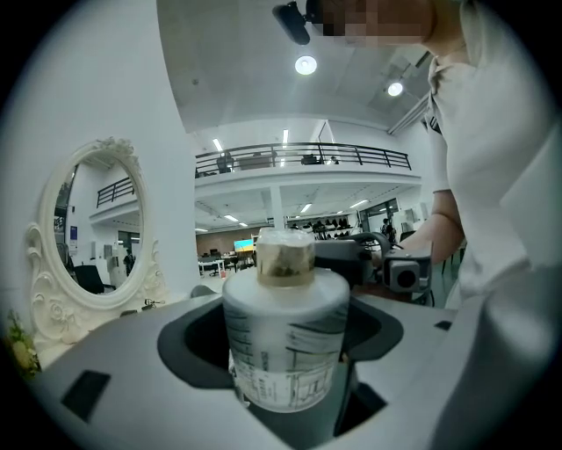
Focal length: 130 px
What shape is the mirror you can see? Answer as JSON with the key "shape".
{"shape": "oval"}
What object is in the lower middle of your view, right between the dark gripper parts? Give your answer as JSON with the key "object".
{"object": "bottle"}
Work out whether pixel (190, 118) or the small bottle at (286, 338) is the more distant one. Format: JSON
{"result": "pixel (190, 118)"}
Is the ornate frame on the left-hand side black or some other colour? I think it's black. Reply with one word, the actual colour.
White
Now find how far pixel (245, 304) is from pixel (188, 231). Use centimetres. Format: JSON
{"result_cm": 116}
